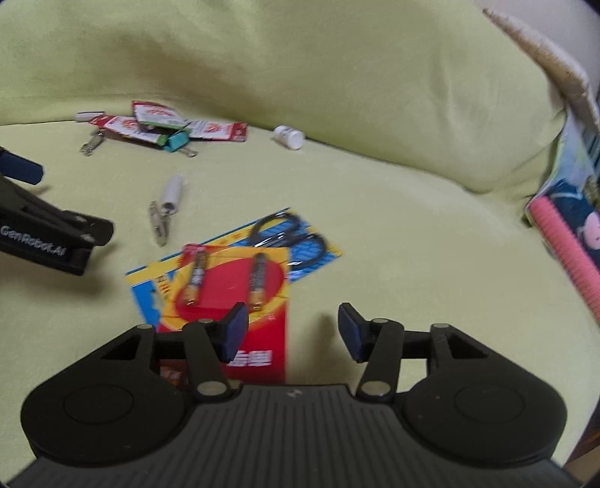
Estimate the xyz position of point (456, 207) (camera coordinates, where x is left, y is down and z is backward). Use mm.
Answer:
(-268, -60, -411)

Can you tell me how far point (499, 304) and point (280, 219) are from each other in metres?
0.252

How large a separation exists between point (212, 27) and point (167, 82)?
0.351ft

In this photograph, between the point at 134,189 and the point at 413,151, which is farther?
the point at 413,151

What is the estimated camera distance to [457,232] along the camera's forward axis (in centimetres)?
33.5

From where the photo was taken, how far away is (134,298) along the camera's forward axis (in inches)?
6.25

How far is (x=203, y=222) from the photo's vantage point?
0.763 feet

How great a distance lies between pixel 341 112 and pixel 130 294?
39.8 centimetres

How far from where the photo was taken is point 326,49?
1.132 feet

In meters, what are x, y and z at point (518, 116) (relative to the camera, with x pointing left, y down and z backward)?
(-0.519, -0.296, -0.447)

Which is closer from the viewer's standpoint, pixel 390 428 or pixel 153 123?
pixel 390 428

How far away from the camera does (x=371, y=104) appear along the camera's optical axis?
407 mm

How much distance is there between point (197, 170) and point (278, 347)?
241 mm

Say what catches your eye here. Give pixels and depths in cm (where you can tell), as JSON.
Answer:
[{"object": "sofa", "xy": [412, 233], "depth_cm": 28.9}, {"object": "red battery card", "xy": [238, 297]}]

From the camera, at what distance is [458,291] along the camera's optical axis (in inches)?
9.19

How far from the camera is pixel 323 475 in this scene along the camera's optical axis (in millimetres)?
34

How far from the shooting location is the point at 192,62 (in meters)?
0.324

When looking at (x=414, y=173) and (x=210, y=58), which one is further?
(x=414, y=173)
